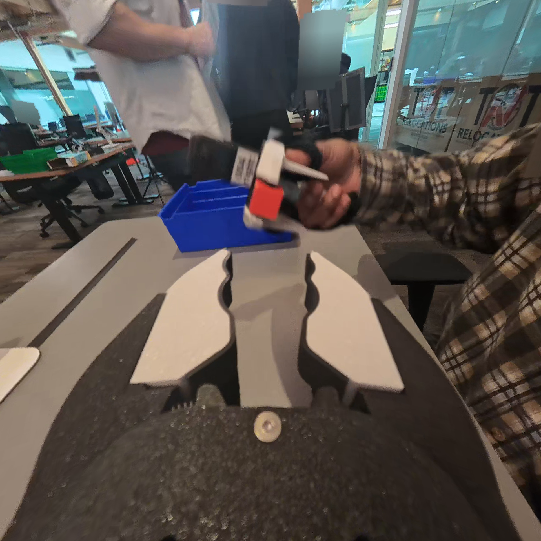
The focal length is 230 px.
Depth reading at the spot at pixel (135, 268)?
509 mm
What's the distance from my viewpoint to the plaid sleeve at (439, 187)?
322 mm
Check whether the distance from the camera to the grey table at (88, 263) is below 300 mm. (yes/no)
no
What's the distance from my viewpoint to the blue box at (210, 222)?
486 mm
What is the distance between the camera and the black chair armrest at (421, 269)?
475 mm
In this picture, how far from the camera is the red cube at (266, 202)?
158 mm
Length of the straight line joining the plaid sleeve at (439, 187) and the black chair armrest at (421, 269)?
206 mm
